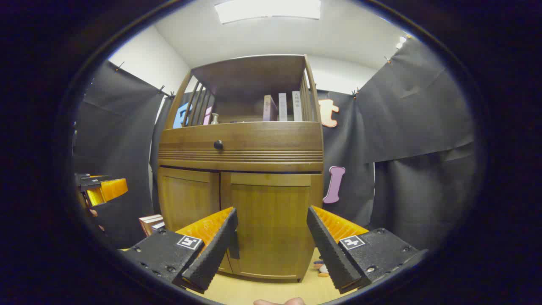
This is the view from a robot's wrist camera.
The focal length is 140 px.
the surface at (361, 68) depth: 128 centimeters.
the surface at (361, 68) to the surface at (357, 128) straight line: 139 centimeters.
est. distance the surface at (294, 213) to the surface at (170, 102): 159 centimeters.
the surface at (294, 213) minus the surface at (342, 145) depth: -68 centimeters.
